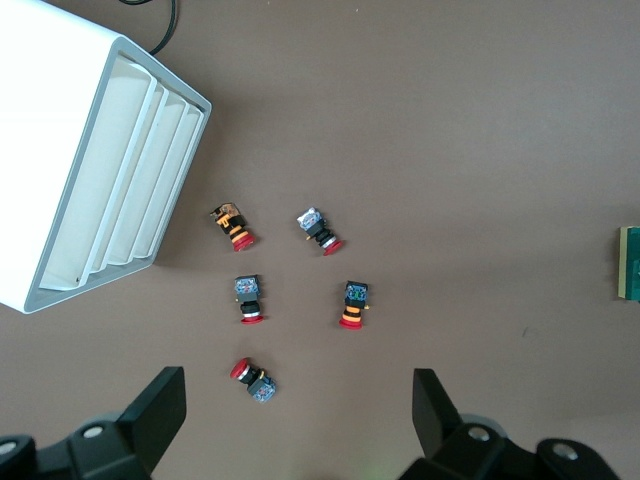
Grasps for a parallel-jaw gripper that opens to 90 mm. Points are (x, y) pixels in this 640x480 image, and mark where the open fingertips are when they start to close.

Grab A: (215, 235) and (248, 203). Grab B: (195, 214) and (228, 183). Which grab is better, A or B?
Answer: A

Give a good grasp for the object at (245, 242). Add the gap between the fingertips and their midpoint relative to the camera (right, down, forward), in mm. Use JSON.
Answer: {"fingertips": [[222, 234], [247, 216]], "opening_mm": 51, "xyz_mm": [-145, -31, 639]}

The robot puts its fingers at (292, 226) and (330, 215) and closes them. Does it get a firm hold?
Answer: Yes

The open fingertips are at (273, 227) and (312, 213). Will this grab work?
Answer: No

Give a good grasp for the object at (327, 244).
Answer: [[307, 241], [332, 222]]

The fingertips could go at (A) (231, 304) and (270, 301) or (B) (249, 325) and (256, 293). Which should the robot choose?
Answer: A

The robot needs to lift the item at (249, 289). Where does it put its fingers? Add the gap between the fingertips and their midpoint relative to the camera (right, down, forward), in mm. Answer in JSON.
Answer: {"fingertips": [[234, 299], [265, 297]], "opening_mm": 52, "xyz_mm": [-124, 92, 656]}

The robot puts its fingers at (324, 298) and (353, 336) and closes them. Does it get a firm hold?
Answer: No

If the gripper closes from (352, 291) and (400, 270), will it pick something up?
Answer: No

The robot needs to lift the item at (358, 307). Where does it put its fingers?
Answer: [[338, 300], [368, 306]]

